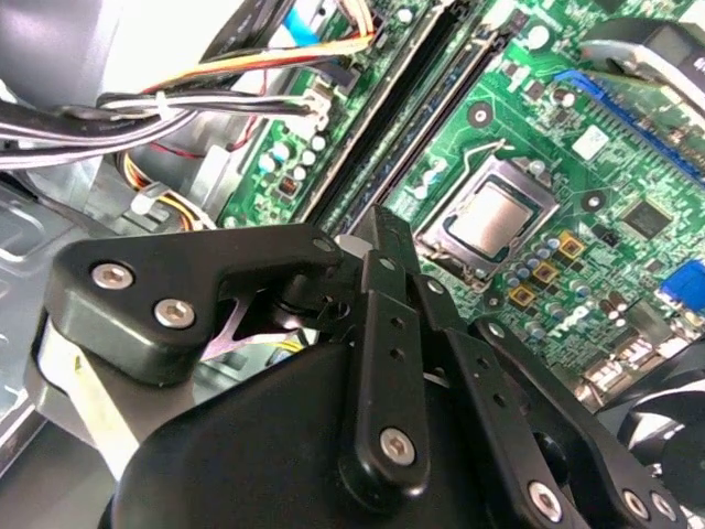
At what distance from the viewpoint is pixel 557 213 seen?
0.224 m

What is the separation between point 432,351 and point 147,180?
0.171m

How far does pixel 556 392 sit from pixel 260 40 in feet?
0.479

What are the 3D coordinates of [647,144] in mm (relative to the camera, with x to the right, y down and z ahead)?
(141, -55, 206)

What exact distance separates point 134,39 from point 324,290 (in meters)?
0.182

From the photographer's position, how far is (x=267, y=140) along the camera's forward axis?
216 millimetres

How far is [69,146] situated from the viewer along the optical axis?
156 mm

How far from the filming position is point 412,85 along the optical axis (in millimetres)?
195

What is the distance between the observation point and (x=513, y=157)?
0.211m

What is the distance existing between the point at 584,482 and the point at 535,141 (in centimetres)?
16.2

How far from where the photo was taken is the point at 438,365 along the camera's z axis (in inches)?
4.02

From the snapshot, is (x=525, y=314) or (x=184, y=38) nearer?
(x=184, y=38)

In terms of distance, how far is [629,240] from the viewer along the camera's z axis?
0.230 m

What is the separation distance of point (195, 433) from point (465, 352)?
6.0cm

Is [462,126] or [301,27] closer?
[301,27]

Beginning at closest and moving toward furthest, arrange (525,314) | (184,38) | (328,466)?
(328,466)
(184,38)
(525,314)

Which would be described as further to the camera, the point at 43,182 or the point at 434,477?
the point at 43,182

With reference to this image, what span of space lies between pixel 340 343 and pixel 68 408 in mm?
53

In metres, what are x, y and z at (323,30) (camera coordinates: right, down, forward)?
(-0.012, -0.103, 0.193)

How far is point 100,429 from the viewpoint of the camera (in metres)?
0.070

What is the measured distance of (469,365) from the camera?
0.093 metres

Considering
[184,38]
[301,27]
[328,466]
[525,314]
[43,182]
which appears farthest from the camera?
[525,314]

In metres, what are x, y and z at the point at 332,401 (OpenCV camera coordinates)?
(-0.003, 0.025, 0.076)
